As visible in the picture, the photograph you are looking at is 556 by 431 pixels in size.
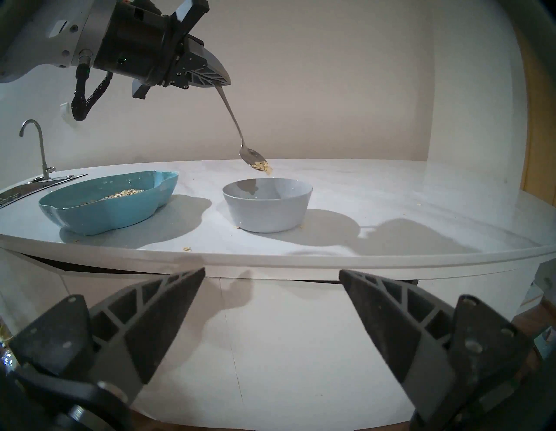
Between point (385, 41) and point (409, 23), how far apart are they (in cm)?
19.8

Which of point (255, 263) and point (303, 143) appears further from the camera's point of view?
point (303, 143)

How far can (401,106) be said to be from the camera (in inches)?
41.07

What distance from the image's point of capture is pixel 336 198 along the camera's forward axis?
0.416m

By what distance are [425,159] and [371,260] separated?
1249mm

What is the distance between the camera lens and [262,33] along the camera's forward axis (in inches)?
36.54

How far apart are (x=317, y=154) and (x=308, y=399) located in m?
1.066

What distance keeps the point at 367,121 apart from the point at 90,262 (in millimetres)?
1240

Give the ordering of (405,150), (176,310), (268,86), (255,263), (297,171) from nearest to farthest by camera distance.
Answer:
(176,310) < (255,263) < (297,171) < (268,86) < (405,150)

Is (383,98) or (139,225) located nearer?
(139,225)

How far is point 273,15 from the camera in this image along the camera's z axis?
0.892 m

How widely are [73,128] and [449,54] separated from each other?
2.167 meters

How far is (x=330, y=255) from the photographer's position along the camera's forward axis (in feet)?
0.751

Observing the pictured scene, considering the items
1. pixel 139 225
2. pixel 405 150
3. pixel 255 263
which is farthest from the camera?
pixel 405 150

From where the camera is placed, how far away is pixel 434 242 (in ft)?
0.825

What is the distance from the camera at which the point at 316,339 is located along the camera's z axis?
0.257m

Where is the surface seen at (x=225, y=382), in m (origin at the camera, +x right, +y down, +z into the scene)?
(-0.073, 0.252, 0.279)

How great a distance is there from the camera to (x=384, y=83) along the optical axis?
3.290 ft

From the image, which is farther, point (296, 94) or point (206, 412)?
point (296, 94)

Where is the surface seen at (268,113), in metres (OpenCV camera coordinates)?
(-0.035, -0.510, 1.070)

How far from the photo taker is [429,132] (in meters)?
1.085

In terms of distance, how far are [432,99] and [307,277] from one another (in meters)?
1.342

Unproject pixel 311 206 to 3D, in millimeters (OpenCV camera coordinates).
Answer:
(64, -9, 368)
